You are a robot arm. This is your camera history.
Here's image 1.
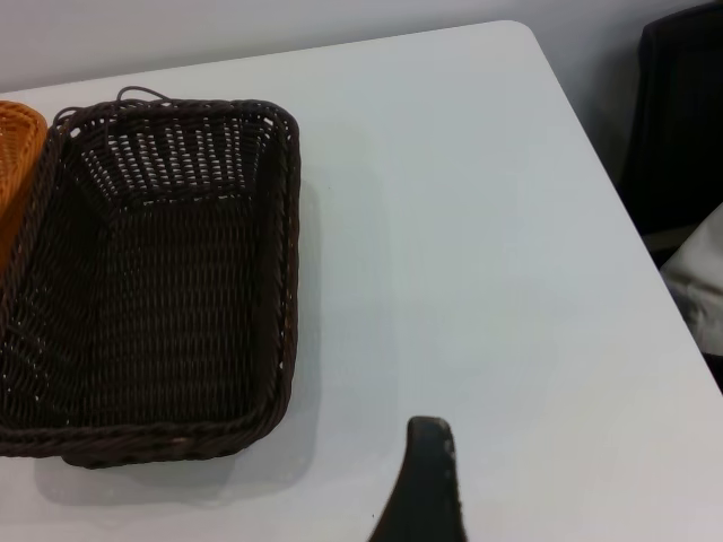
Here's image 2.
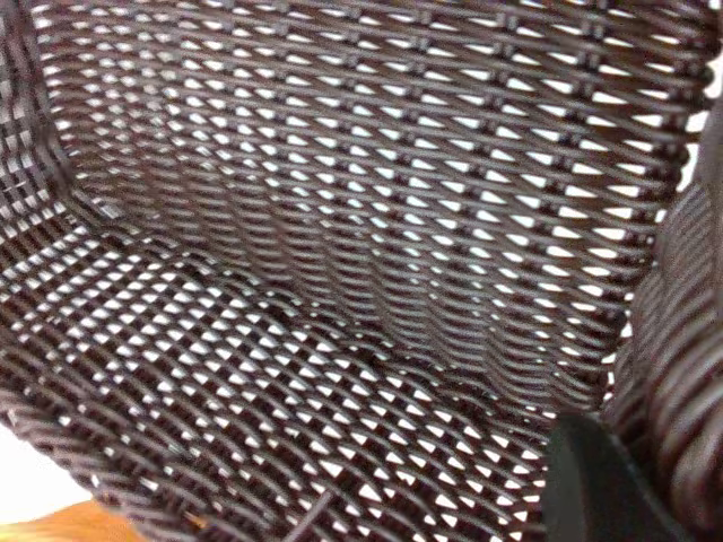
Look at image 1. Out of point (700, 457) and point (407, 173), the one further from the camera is point (407, 173).
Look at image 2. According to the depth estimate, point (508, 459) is 238 mm from the camera.
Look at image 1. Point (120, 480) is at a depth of 498 mm.
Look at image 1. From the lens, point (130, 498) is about 490 mm away.
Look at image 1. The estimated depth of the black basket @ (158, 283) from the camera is 581 mm.
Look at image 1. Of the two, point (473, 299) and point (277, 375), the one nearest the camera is point (277, 375).
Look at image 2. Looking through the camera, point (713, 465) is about 99 mm away.
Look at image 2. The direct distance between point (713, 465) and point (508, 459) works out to 145 mm.
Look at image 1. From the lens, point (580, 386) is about 513 mm away.
